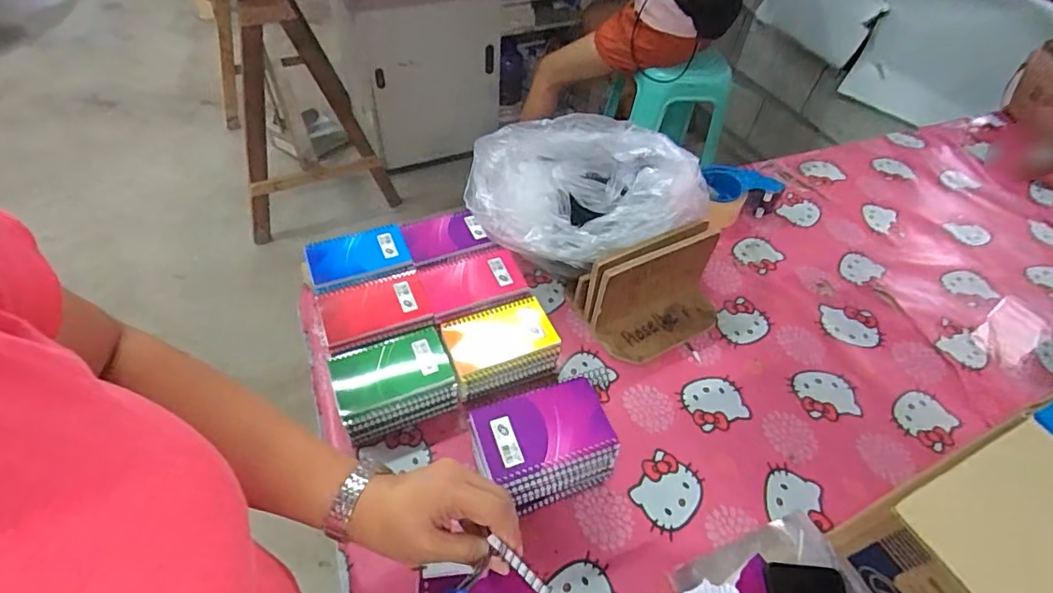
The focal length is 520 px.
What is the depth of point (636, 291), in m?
0.652
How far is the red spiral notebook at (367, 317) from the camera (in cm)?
67.9
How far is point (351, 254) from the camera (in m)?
0.725
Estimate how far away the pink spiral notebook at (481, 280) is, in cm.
71.5
